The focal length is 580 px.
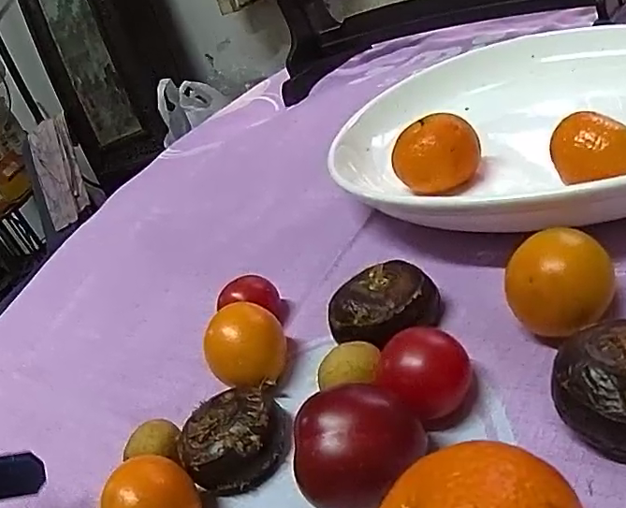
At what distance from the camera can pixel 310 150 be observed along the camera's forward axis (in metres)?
0.440

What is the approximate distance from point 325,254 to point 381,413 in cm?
15.2

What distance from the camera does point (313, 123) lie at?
0.486 m

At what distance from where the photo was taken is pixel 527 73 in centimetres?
37.3

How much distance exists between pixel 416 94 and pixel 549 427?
0.281 m

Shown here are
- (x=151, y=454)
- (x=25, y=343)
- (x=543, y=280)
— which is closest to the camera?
(x=543, y=280)

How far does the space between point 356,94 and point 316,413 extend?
0.396 m

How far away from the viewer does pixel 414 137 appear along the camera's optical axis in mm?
277

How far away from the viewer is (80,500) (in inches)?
9.36

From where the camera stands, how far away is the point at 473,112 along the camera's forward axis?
36.6cm

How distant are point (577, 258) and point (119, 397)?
0.773 ft

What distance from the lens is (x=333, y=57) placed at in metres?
0.667

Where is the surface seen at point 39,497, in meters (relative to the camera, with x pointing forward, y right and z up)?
(0.259, -0.151, -0.111)

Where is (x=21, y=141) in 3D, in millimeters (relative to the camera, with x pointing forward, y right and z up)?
(2185, -1250, 528)

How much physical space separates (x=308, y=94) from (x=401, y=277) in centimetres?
46.5

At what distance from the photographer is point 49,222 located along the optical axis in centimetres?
212.5

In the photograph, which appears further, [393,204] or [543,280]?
[393,204]

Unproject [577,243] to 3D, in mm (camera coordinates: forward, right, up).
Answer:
(171, 83, 6)

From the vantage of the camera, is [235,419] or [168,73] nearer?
[235,419]

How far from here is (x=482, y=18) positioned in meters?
0.516

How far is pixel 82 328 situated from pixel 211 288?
12.4cm

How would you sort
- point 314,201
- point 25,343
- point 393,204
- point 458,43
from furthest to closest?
point 458,43, point 25,343, point 314,201, point 393,204

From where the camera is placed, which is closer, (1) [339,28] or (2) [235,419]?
(2) [235,419]
